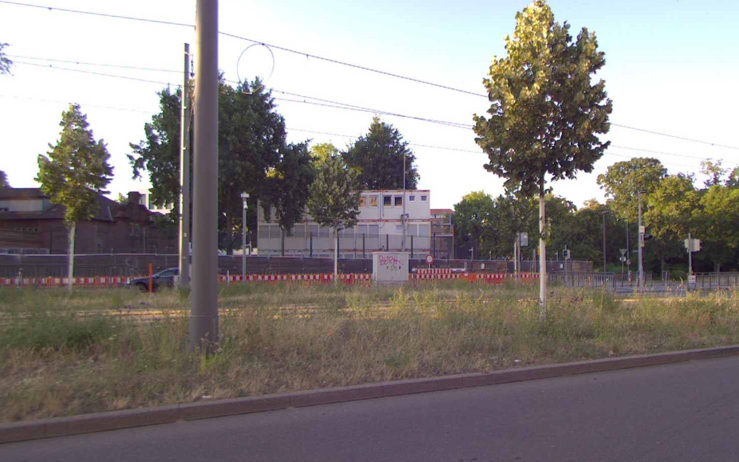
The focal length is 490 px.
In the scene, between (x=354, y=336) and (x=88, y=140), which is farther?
(x=88, y=140)

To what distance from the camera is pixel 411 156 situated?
2395 inches

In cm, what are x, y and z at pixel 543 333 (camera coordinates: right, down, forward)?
(262, 148, 726)

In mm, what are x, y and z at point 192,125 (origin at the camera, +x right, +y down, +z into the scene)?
(-2370, -1367, 6875)

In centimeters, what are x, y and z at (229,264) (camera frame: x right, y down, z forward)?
(-986, 229, 3544)

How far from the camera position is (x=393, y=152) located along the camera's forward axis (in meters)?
59.3

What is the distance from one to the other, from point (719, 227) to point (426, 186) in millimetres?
43071

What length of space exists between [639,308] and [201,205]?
872 cm

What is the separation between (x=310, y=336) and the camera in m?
7.56

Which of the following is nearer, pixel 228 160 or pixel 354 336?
pixel 354 336

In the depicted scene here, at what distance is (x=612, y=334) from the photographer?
798 centimetres

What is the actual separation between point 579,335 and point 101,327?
24.7 feet

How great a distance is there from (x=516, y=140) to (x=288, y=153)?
106 feet

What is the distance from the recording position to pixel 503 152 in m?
8.57

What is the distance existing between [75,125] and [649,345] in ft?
64.0

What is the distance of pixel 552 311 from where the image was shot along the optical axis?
27.7 feet

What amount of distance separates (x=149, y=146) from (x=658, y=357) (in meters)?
43.3

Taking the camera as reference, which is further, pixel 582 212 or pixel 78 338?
pixel 582 212

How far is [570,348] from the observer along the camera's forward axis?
6.95m

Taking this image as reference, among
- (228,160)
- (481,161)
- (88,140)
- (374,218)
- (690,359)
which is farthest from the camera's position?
(374,218)

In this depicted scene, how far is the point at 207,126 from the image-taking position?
693 centimetres

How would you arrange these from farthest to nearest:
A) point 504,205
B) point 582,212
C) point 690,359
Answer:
point 582,212 → point 504,205 → point 690,359

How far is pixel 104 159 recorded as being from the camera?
18979 mm
